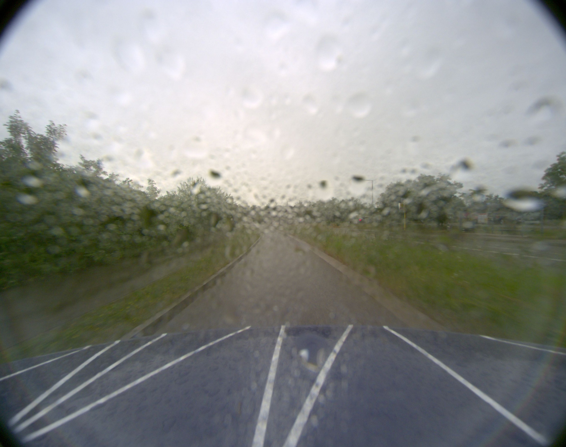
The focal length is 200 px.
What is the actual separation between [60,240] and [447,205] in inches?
1145

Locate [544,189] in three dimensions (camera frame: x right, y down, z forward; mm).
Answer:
(27509, -3766, 20996)

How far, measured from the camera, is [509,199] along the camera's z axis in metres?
31.7

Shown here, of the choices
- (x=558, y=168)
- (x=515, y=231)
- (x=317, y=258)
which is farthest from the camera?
(x=558, y=168)

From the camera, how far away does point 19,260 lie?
5205mm

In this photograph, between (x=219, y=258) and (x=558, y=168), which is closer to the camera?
(x=219, y=258)

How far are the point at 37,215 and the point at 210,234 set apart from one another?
1626 cm

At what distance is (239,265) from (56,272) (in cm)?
560

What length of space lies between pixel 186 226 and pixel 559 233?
28722 mm

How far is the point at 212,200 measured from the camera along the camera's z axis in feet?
89.1

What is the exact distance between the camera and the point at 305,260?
9.46 meters

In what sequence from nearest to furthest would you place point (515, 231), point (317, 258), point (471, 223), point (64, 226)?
point (64, 226) → point (317, 258) → point (515, 231) → point (471, 223)

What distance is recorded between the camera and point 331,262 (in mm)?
7857

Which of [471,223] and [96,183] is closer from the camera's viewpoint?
[96,183]

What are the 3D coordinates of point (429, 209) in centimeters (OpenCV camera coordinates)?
(1643, -182, 2246)

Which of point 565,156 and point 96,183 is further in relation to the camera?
point 565,156

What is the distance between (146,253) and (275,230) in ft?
107

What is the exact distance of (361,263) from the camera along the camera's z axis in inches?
260

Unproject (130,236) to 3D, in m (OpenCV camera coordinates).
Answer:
(-8.08, 0.59, 10.49)

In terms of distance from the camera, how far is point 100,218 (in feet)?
31.8

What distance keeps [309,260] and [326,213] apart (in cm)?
5819

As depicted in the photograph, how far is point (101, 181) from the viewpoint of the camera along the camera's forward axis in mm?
10733

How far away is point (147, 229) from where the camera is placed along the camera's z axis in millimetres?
11823
